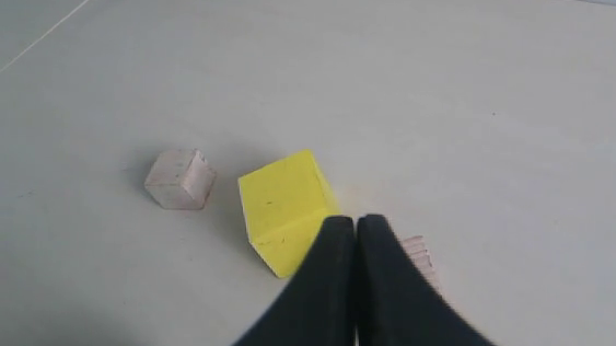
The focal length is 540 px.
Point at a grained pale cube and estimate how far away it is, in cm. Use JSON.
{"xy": [181, 176], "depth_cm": 47.3}
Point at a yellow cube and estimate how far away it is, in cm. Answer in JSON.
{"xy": [288, 198], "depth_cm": 39.1}
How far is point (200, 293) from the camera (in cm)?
43.4
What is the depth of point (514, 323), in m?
0.353
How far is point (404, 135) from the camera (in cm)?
48.6
